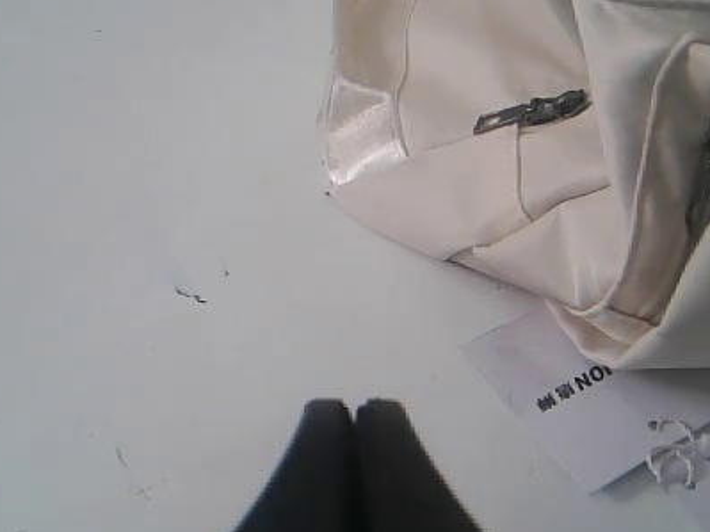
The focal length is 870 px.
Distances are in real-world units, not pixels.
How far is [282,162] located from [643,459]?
0.663ft

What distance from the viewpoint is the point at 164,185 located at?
0.387 metres

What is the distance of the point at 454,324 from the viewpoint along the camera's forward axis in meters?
0.324

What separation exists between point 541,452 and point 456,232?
0.267ft

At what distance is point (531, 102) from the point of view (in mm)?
315

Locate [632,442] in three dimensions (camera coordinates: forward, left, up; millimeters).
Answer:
(286, -89, -56)

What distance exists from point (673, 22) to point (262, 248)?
19.8 cm

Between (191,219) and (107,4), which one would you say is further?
(107,4)

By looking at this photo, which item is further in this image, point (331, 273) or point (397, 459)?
point (331, 273)

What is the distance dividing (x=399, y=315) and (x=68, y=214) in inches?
6.00

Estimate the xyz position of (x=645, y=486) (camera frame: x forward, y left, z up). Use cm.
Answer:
(27.4, -8.9, -6.7)

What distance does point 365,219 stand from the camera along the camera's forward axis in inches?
14.25

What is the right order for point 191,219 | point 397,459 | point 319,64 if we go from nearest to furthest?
point 397,459
point 191,219
point 319,64

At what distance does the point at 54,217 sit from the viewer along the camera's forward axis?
372 mm

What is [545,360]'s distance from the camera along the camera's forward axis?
12.23 inches

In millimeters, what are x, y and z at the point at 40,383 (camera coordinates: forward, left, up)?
(307, 110, -41)

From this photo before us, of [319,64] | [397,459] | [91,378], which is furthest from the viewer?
[319,64]

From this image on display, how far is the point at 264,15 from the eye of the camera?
493 millimetres

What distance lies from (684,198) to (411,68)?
167mm

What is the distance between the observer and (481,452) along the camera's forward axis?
0.283m

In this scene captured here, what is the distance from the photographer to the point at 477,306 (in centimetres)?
33.0

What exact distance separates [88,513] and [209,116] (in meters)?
0.214

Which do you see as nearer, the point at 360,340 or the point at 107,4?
the point at 360,340
